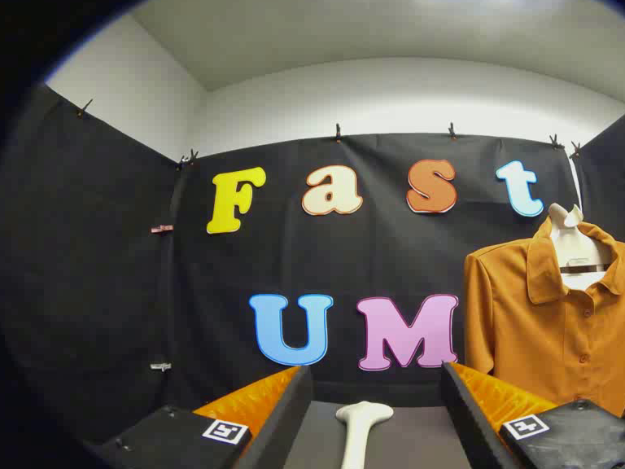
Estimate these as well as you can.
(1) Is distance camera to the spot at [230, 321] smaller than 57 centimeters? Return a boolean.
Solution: False
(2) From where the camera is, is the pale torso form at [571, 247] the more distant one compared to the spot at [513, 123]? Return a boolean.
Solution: False
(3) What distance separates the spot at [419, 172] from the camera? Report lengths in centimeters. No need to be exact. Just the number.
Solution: 100
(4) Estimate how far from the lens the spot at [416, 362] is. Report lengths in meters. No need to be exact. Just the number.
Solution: 0.78
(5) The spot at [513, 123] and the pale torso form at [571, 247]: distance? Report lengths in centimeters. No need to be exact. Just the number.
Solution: 112
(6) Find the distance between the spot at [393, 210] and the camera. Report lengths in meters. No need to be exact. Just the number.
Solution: 0.98
